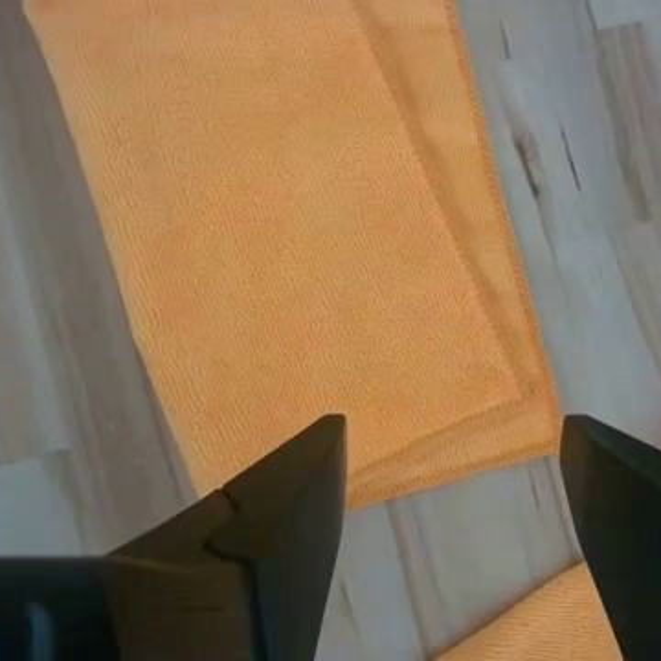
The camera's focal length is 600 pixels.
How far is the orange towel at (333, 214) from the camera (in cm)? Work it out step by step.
Real span ≈ 16.0 cm
Opposite edges: (118, 273), (492, 172)
Span in the image = √((492 − 118)² + (273 − 172)²) = 387 px
Distance = focal length × real span / span in the image = 600 × 16.0 / 387 = 24.8 cm
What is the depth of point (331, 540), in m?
0.091
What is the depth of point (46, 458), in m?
0.228
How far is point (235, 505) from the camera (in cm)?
7.0
